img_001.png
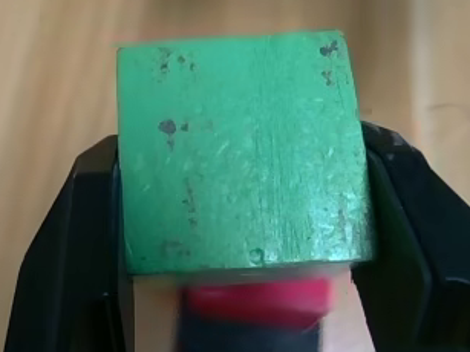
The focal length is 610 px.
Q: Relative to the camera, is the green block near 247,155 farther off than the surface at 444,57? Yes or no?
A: No.
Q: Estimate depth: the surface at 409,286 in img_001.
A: 9.0 cm.
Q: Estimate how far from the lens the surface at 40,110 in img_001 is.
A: 23.9 cm.
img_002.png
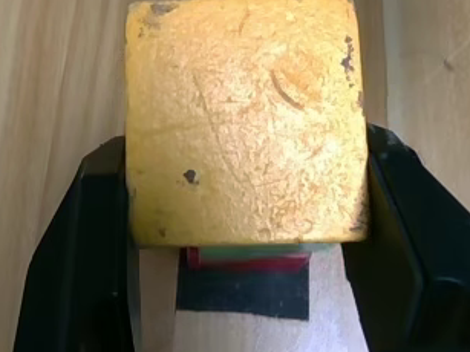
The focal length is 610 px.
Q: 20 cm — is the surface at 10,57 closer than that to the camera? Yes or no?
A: No.
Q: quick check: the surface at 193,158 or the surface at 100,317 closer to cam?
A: The surface at 100,317.
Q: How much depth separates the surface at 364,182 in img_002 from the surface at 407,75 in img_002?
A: 16.2 cm.
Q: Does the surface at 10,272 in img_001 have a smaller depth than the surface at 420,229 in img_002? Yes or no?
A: No.
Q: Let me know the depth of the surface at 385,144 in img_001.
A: 10.9 cm.
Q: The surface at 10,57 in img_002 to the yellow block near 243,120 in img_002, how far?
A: 18.9 cm.
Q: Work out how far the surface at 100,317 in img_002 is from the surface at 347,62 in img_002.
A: 5.8 cm.
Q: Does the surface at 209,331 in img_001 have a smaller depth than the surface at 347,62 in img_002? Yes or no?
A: No.
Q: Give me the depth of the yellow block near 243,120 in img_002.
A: 10.2 cm.
